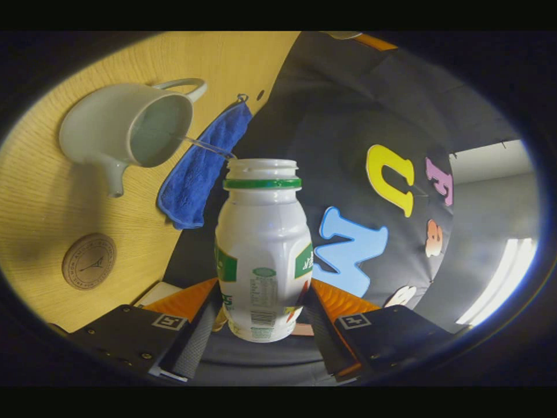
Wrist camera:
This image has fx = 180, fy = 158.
<question>What's the depth of pixel column 310, row 289 in this frame?</question>
<answer>11.9 centimetres</answer>
<question>How far does pixel column 180, row 264 lie from the point of view of this shot?</question>
<answer>46.6 centimetres</answer>
<question>From the camera, how far is pixel column 296, row 308?</question>
<answer>11.0 centimetres</answer>
<question>How far from the camera would you say pixel column 317, row 241 is?</question>
<answer>58.4 centimetres</answer>
<question>depth check: pixel column 356, row 254 beyond pixel column 265, row 295? Write 1 for yes and 0 for no.</question>
<answer>1</answer>
